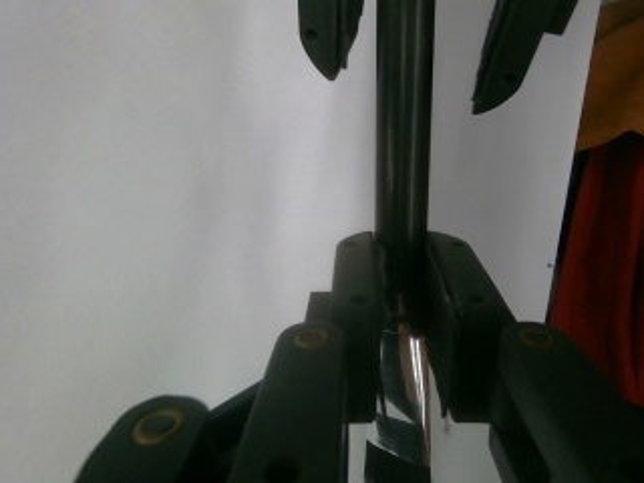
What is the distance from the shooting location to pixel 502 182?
188 mm

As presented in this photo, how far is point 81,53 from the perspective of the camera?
0.599ft

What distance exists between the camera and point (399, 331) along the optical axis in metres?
0.091

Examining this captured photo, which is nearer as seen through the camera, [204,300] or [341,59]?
[341,59]

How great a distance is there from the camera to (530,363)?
5.8 centimetres

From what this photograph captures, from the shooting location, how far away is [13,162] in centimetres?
17.8

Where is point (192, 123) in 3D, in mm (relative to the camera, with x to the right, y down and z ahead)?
(-52, -48, 183)

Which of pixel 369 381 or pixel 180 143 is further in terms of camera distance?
pixel 180 143

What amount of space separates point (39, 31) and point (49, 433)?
0.512ft

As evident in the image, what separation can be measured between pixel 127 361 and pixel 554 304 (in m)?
0.226

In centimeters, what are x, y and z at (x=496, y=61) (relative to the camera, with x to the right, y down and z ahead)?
(3.4, -3.5, 8.1)

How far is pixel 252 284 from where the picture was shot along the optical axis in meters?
0.180

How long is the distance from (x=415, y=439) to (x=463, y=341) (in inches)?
1.40

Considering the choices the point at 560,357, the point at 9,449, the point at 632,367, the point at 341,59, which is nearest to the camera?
the point at 560,357

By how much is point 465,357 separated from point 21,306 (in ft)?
0.568

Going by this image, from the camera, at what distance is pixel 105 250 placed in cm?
17.8

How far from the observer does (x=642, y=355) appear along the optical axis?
0.710 ft
